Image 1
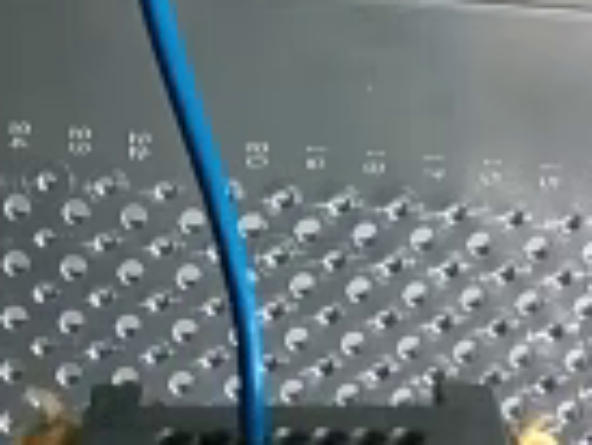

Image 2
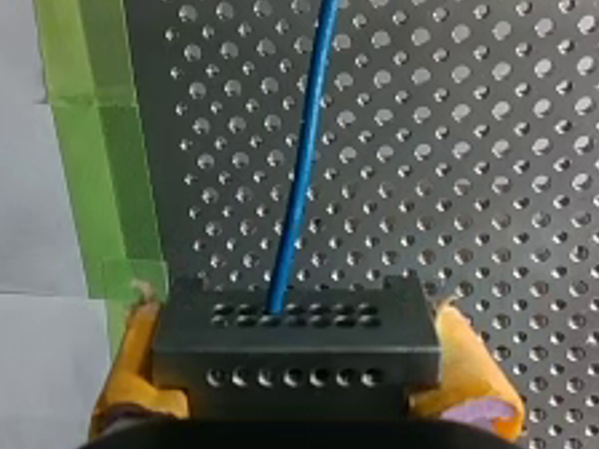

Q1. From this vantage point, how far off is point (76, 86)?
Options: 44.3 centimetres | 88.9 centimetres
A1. 44.3 centimetres

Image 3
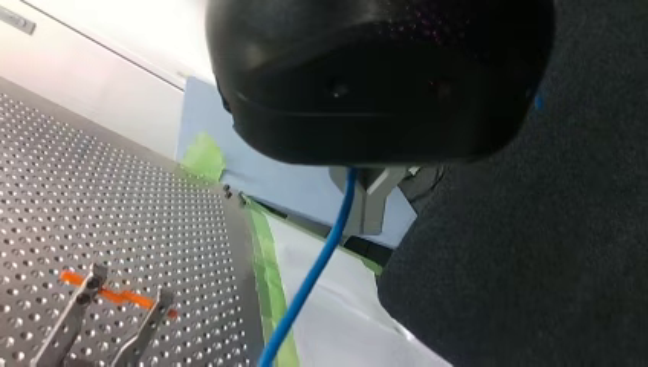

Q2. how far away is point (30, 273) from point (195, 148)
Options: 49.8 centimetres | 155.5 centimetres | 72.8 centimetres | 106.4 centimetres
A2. 49.8 centimetres

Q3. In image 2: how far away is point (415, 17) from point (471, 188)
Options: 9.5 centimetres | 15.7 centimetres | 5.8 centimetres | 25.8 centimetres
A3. 9.5 centimetres

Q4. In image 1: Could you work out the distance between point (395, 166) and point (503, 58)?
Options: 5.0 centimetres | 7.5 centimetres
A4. 5.0 centimetres

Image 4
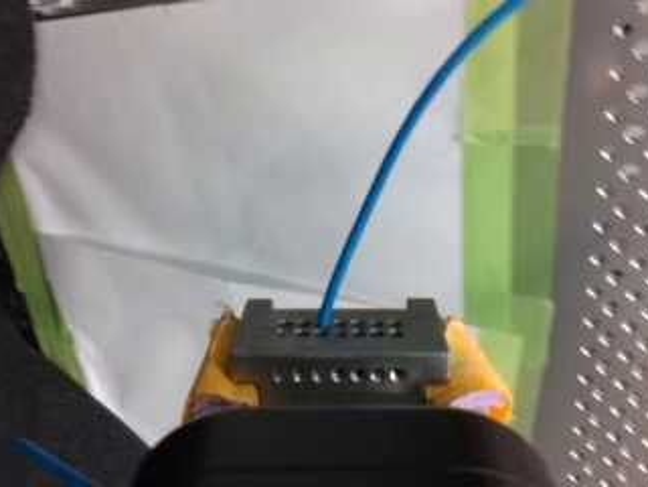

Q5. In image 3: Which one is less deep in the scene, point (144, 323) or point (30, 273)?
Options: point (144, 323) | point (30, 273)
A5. point (144, 323)

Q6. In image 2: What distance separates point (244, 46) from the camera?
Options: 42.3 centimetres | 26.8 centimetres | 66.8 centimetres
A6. 42.3 centimetres

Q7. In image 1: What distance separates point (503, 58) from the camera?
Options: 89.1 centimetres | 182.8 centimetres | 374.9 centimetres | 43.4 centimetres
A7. 43.4 centimetres

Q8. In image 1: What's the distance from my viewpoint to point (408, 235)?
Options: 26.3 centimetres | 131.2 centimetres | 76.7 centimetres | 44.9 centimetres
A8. 44.9 centimetres

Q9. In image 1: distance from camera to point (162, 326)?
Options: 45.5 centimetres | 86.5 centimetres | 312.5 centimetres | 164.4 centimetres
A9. 45.5 centimetres

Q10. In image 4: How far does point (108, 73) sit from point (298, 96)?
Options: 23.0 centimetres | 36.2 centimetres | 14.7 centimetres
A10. 14.7 centimetres

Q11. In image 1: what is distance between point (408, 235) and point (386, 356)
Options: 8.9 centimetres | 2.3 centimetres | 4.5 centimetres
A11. 4.5 centimetres

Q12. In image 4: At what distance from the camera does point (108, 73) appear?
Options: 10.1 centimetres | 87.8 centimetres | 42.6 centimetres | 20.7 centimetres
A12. 42.6 centimetres

